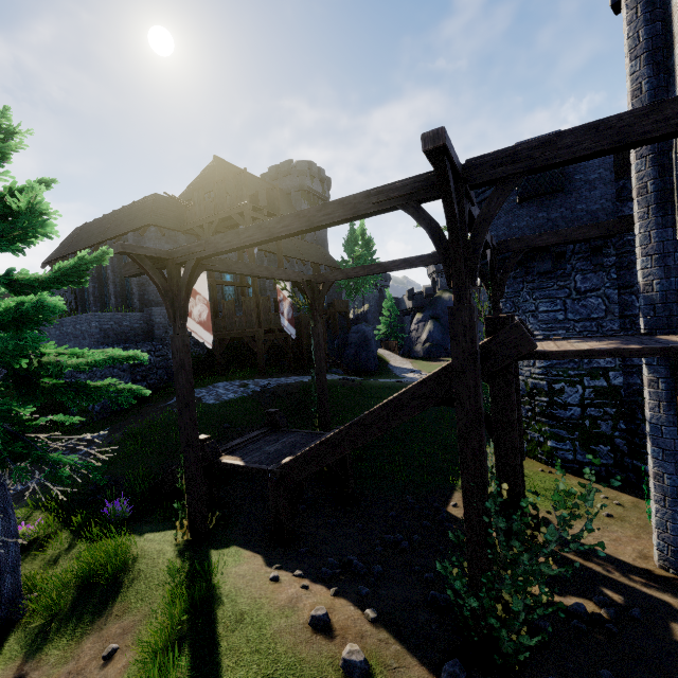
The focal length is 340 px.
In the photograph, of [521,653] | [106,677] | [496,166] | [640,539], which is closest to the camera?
[496,166]

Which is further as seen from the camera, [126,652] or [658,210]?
[658,210]

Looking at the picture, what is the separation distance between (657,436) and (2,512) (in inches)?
514

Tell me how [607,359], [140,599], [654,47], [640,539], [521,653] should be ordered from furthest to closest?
[607,359] → [640,539] → [654,47] → [140,599] → [521,653]

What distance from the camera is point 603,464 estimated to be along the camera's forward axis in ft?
38.2

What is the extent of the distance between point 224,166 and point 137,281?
752 inches

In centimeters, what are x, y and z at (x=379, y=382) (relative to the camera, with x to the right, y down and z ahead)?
(333, 359, 2767)

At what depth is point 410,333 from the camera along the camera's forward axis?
57.3m

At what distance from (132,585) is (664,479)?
1071cm

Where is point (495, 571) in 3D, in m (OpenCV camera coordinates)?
(2.15, 3.20, 4.67)

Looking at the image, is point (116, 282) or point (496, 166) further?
point (116, 282)

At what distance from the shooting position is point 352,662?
177 inches

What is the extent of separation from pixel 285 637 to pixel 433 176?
6.87m

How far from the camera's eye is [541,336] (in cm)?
1245

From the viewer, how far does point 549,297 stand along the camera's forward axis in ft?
39.9

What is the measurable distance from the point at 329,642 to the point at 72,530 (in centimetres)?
804

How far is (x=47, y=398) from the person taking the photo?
2098 centimetres

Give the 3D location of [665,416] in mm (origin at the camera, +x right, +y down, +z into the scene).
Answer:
(6556, 1562, 6801)

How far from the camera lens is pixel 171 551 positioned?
7191mm

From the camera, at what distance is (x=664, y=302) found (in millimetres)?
6691

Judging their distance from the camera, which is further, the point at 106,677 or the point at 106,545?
the point at 106,545

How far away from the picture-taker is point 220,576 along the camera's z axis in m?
6.27

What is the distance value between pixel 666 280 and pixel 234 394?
16.7 m
